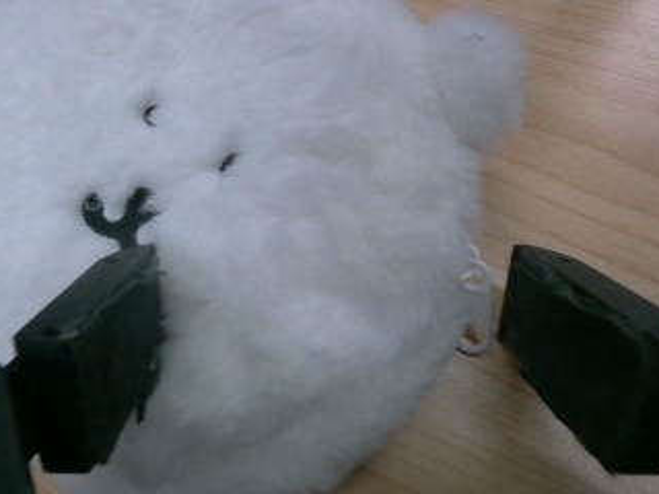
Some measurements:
Compute the depth of the round ear at (478, 79) in camera coordinates. [inches] Return JSON. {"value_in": 3.6}
please estimate depth for the spot at (184, 48)
[inches] Return JSON. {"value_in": 4.1}
distance from camera to the plush at (200, 225)? [inches] Return JSON. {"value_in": 3.1}
Is the separation between the spot at (431, 215) and the camera under 2 in? Return JSON. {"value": false}
